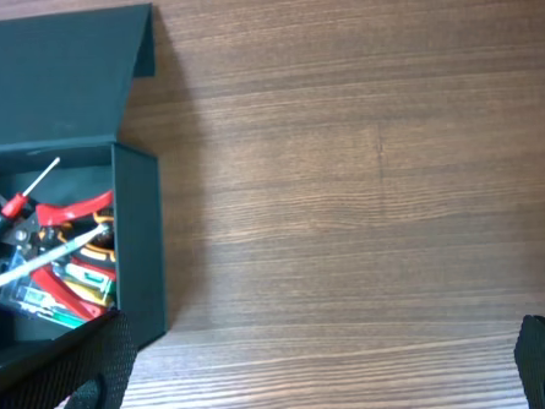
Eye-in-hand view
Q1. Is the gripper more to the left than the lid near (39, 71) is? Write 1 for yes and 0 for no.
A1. 0

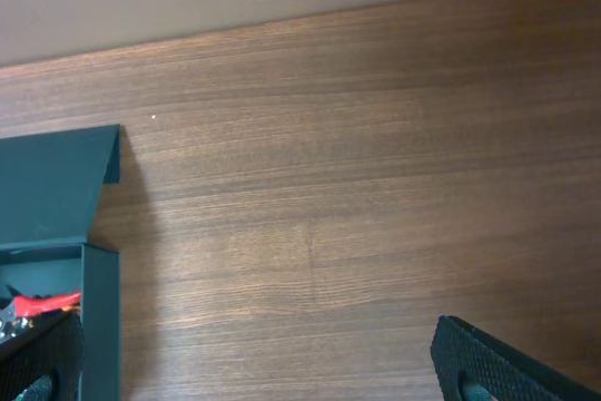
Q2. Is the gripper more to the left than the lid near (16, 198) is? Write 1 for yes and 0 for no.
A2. 0

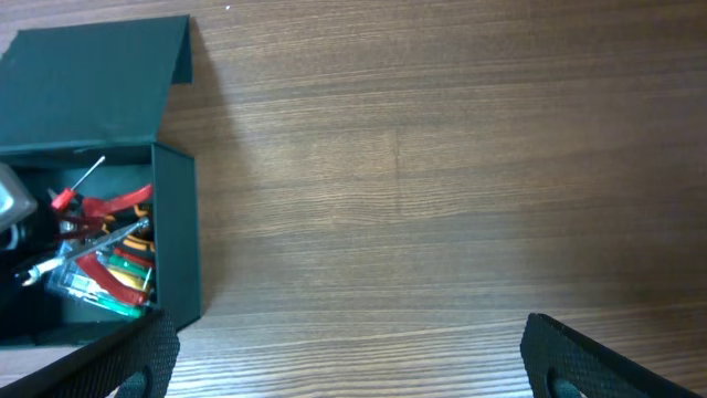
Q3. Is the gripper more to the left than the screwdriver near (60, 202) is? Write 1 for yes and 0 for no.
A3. 0

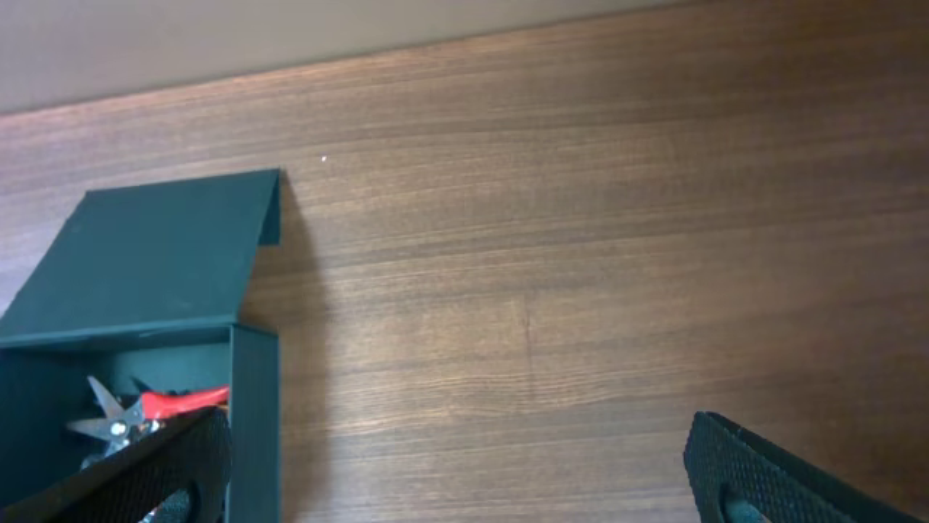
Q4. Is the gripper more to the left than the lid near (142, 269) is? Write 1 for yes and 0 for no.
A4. 0

